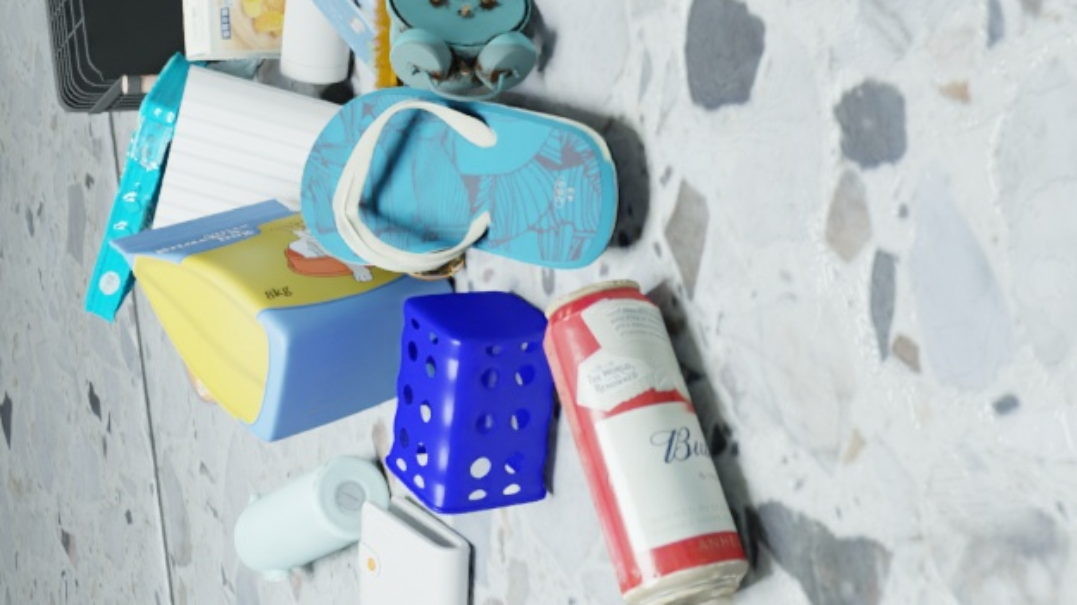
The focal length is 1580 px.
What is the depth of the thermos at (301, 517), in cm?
127.8
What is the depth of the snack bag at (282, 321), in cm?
112.6
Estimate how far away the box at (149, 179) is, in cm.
134.7
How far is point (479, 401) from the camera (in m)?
0.95
